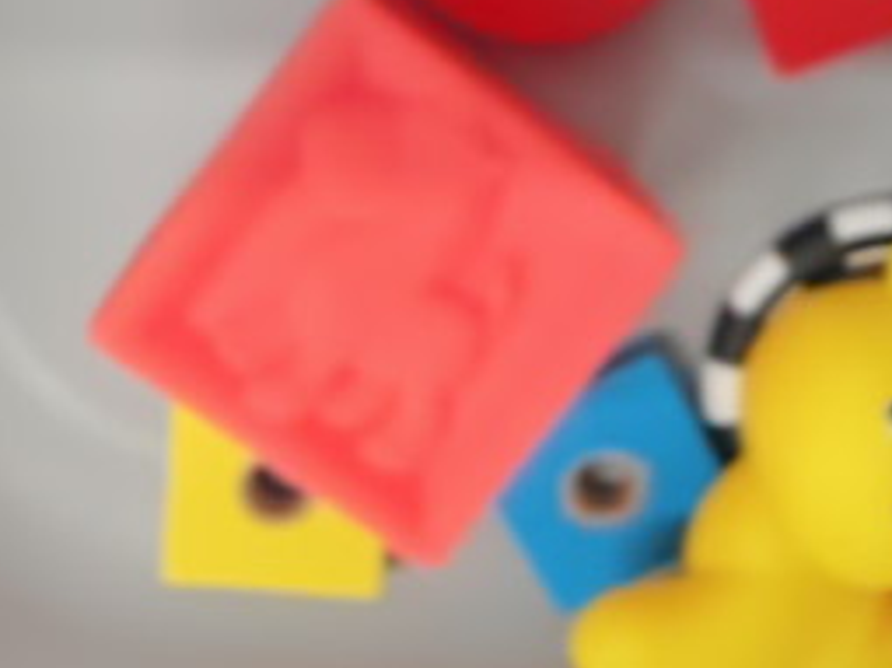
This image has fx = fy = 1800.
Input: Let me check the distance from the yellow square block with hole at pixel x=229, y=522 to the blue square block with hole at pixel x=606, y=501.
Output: 5.9 centimetres.
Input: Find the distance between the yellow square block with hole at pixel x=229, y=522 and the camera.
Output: 28.3 centimetres.
